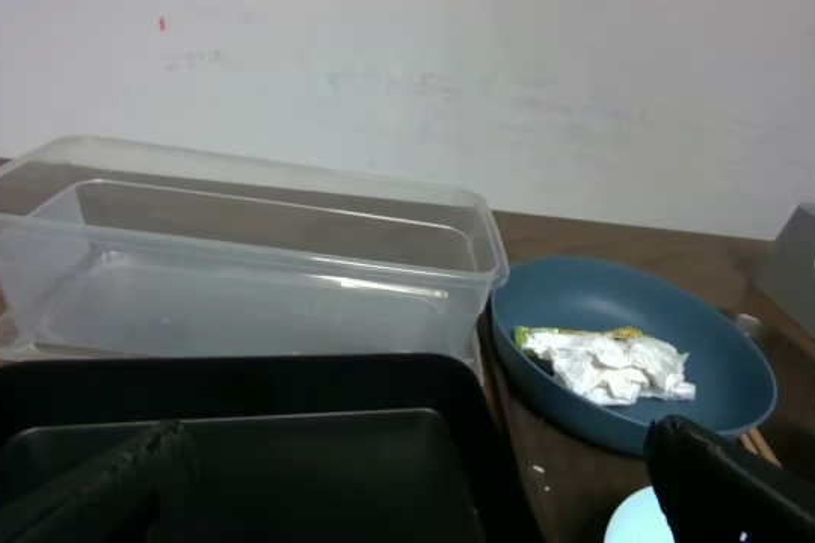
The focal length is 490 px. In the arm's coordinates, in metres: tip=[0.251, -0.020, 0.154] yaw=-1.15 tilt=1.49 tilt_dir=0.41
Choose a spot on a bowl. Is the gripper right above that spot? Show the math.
Bowl: pixel (575, 293)
Where the gripper would land: below the image
Error right in the image ≈ 0.168 m
Error up in the image ≈ 0.305 m
Image right, in the arm's axes = (cos(yaw), sin(yaw)) = (cos(-1.15), sin(-1.15)) = (0.408, -0.913)
Image up, in the arm's axes = (-sin(yaw), cos(yaw)) = (0.913, 0.408)
Move = error right × image right + error up × image up = 0.168 × (0.408, -0.913) + 0.305 × (0.913, 0.408) = (0.347, -0.029) m
New position = tip + move = (0.251, -0.020) + (0.347, -0.029) = (0.598, -0.049) m
Length of the move = √(0.347² + (-0.029)²) = 0.348 m
Lined up (within 0.02 m)? 0.348 ≥ 0.02, so no
